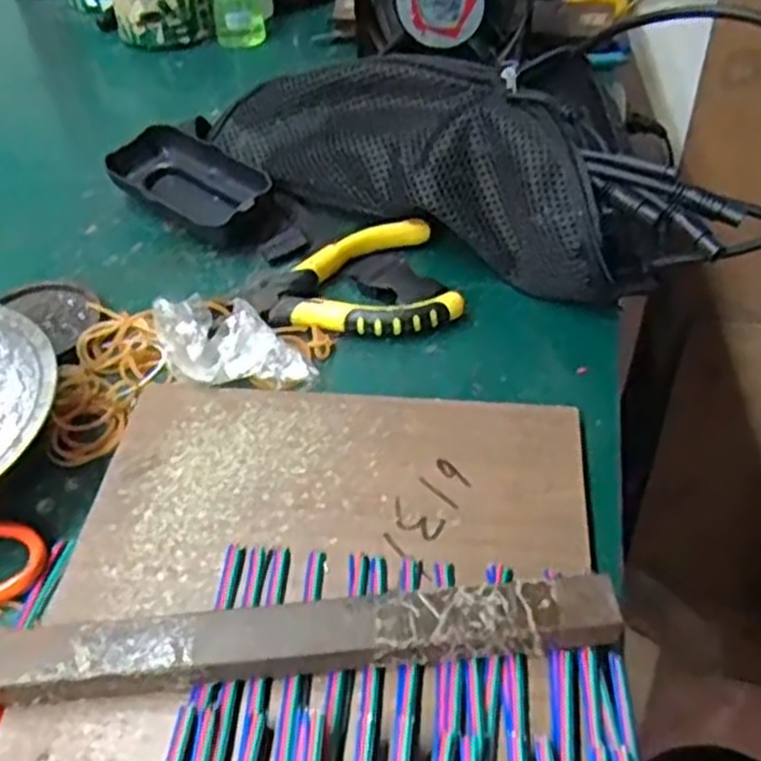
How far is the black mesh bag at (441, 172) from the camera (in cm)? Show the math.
Endpoints: (210, 128), (615, 295)
Actual size ≈ 24.1 cm
Size in the image = √((615 - 210)² + (295 - 128)²) = 438 px
Focal length ≈ 810 px
Depth = focal length × actual size / size in the image = 810 × 24.1 / 438 = 44.6 cm
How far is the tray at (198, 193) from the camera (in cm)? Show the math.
Endpoints: (120, 147), (263, 223)
Actual size ≈ 9.8 cm
Size in the image = √((263 - 120)² + (223 - 147)²) = 162 px
Depth = focal length × actual size / size in the image = 810 × 9.8 / 162 = 49.0 cm
